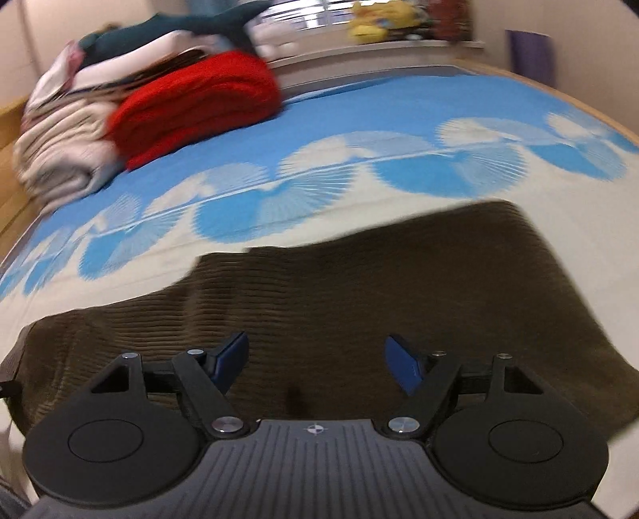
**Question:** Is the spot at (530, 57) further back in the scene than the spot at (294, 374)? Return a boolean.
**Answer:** true

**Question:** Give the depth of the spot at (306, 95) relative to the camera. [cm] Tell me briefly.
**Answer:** Depth: 96 cm.

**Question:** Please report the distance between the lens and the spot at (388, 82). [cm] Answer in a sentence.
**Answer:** I'd estimate 92 cm.

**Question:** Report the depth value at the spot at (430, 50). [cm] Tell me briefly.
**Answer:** Roughly 106 cm from the viewpoint.

